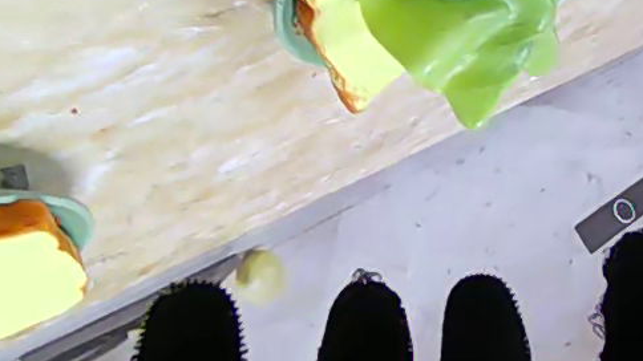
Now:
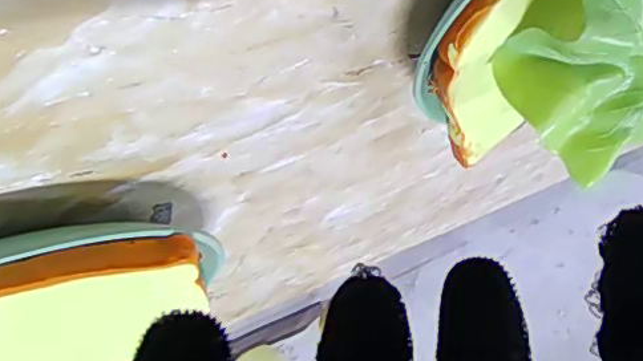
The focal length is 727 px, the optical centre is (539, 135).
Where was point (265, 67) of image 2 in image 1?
[95, 12]
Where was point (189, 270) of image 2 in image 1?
[43, 237]
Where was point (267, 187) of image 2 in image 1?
[138, 142]
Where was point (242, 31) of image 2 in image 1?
out of view
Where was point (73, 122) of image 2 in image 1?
out of view
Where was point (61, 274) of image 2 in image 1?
out of view
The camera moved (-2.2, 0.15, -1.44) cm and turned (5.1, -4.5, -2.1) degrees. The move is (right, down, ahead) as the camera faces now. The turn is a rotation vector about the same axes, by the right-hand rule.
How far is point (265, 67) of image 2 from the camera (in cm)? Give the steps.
Same point in image 1: (95, 12)
Lens distortion: small
Corrected for the turn = (95, 12) rotated by (-5.1, 4.5, 2.1) degrees = (178, 67)
Parallax in x = 178 - 265 = -87 px
Pixels from centre = 178 - 539 = -361 px
Depth = (focal length · move right - pixels from centre · move ahead) / parallax = (727 · (-2.2) - (-361) · (-1.44)) / (-87) = (-1599.4 - 519.84) / (-87) = -2119.24 / (-87) = 24.4 cm
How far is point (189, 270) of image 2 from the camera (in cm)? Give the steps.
Same point in image 1: (43, 237)
Lens distortion: small
Corrected for the turn = (43, 237) rotated by (-5.1, 4.5, 2.1) degrees = (112, 281)
Parallax in x = 112 - 189 = -77 px
Pixels from centre = 112 - 539 = -427 px
Depth = (focal length · move right - pixels from centre · move ahead) / parallax = (727 · (-2.2) - (-427) · (-1.44)) / (-77) = (-1599.4 - 614.88) / (-77) = -2214.28 / (-77) = 28.8 cm
